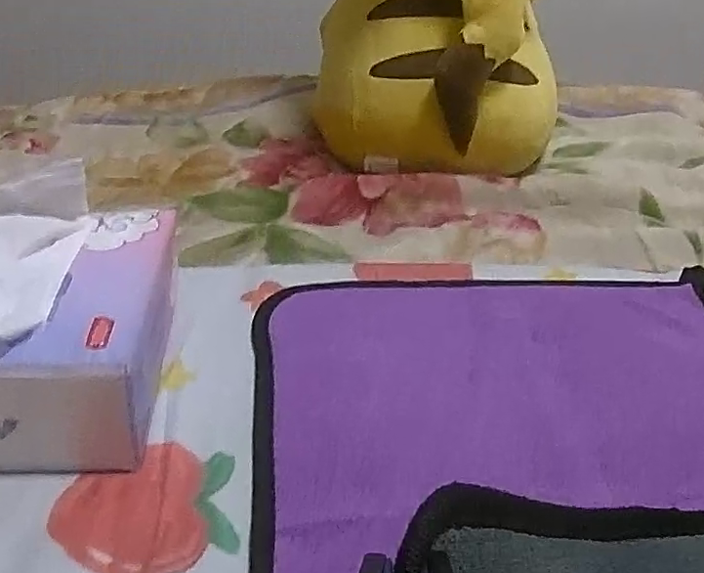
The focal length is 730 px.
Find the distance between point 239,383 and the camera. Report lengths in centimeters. 35.0
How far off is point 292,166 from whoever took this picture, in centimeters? 68.6
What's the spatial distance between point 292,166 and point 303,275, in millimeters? 262
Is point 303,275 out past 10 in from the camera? yes
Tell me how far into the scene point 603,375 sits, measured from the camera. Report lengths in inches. 14.2
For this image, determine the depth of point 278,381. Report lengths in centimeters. 34.7
